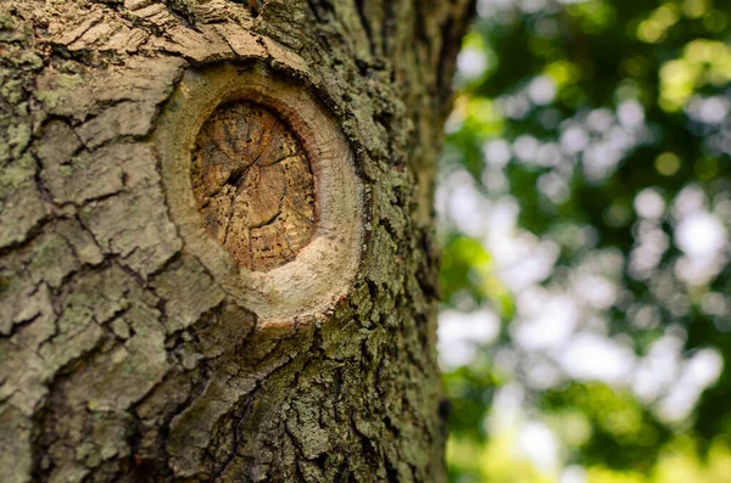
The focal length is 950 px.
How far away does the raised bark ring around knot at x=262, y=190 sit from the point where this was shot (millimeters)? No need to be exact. around 569 mm
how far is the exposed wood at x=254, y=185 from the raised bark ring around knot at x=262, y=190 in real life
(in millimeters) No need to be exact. around 6 mm
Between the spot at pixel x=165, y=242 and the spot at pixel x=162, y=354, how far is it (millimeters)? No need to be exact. around 59 mm
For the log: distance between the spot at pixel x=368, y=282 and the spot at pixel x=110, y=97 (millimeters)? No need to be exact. around 181 mm
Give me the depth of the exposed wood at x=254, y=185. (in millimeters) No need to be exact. around 567 mm
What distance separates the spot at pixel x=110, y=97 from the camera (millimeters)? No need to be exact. around 520 mm
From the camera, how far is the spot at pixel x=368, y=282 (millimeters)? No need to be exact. around 565 mm
